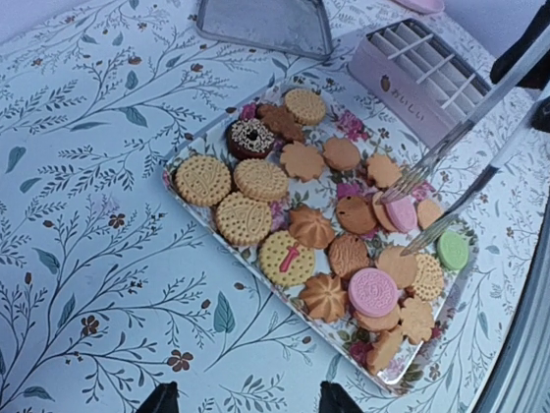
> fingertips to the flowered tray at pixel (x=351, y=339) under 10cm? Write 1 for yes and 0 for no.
0
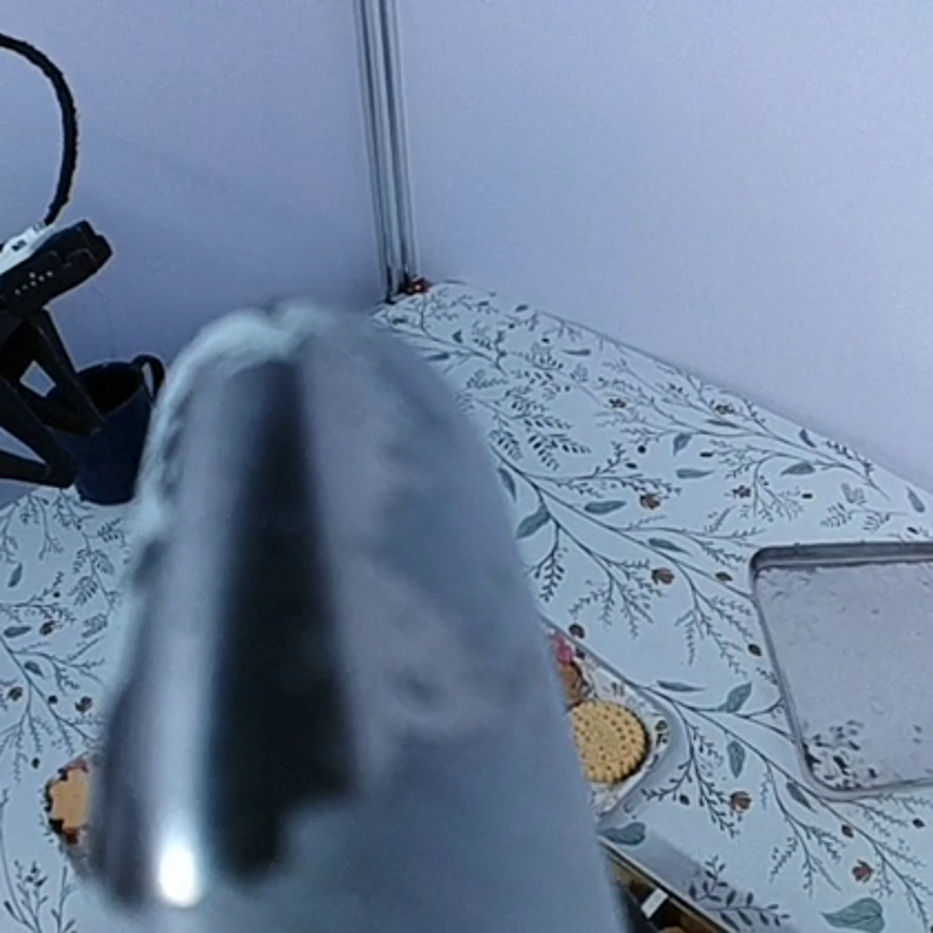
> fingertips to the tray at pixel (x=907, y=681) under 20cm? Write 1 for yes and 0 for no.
0
